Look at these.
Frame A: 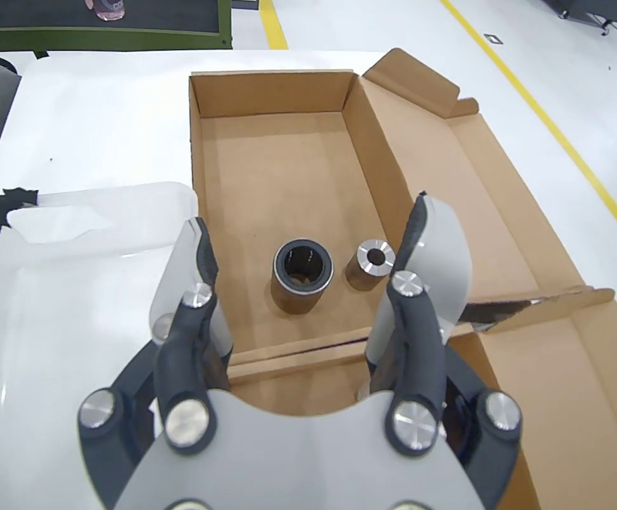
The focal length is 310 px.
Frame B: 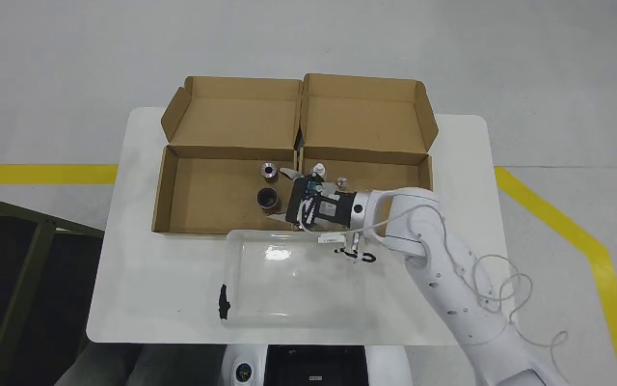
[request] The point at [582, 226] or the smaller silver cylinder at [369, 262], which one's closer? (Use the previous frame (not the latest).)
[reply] The smaller silver cylinder at [369, 262]
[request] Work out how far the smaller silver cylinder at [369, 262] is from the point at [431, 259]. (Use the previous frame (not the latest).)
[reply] 19.5 centimeters
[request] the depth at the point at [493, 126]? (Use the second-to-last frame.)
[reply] 141.4 centimeters
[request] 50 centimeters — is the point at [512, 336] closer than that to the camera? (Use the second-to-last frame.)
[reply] Yes
